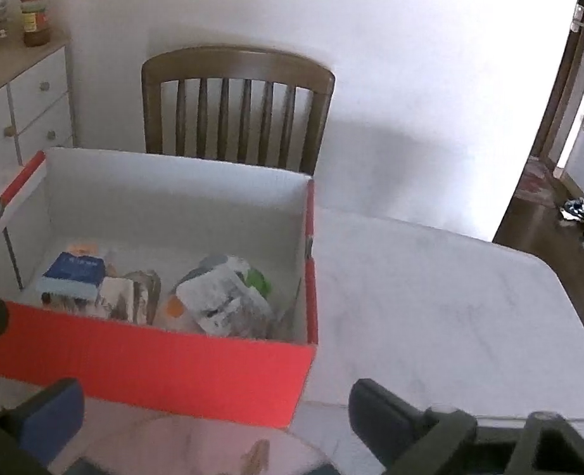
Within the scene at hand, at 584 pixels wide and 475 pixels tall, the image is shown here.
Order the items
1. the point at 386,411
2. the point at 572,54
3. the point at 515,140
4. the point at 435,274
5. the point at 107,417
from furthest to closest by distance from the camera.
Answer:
the point at 572,54 > the point at 515,140 > the point at 435,274 > the point at 107,417 > the point at 386,411

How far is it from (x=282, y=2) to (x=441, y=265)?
2.561 feet

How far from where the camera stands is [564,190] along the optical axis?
8.745 feet

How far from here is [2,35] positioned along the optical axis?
1.01 m

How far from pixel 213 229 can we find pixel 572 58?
3.02 meters

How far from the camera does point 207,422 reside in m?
0.35

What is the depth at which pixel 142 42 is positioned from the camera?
1.09 metres

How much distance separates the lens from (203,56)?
1.03 metres

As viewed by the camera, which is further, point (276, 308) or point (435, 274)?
point (435, 274)

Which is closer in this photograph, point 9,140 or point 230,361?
point 230,361

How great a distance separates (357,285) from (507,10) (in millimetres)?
929

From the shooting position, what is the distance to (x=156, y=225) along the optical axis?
1.593 ft

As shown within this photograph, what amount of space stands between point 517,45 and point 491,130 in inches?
9.94

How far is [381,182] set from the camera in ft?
4.35

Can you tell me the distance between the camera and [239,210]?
1.550 ft

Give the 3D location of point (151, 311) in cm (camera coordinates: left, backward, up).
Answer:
(12.2, -39.6, -6.4)

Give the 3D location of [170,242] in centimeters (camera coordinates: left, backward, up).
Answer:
(13.0, -49.8, -0.5)
